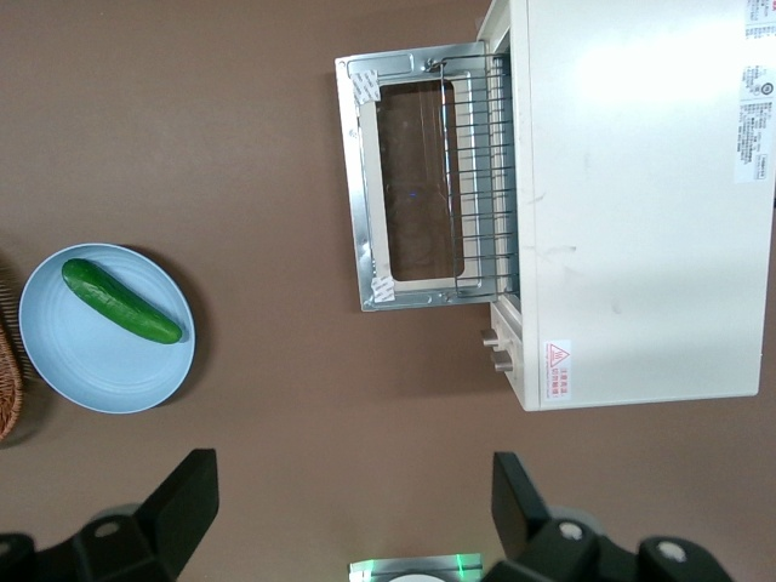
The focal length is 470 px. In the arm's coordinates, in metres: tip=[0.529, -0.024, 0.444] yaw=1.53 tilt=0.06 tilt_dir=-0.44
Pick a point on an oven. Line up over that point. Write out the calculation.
Oven: pixel (637, 193)
Where the gripper would land: (396, 268)
Error right in the picture ≈ 0.196 m
Error up in the picture ≈ 0.085 m
Picture right, in the arm's axes = (cos(yaw), sin(yaw)) = (cos(1.53), sin(1.53)) = (0.041, 0.999)
Picture up, in the arm's axes = (-sin(yaw), cos(yaw)) = (-0.999, 0.041)
Move = error right * picture right + error up * picture up = 0.196 * (0.041, 0.999) + 0.085 * (-0.999, 0.041) = (-0.077, 0.199) m
New position = tip + move = (0.529, -0.024) + (-0.077, 0.199) = (0.452, 0.175) m
Length of the move = sqrt((-0.077)^2 + 0.199^2) = 0.213 m
Lined up to begin with (within 0.02 m)? 0.213 >= 0.02, so no
